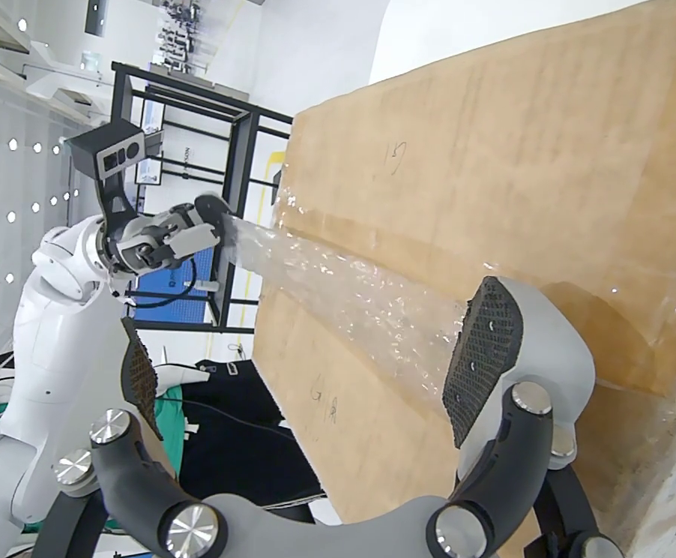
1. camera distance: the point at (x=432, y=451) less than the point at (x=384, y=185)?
Yes
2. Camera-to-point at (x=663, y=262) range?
It's about 8 cm away.
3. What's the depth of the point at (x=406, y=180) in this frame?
17 cm, roughly.
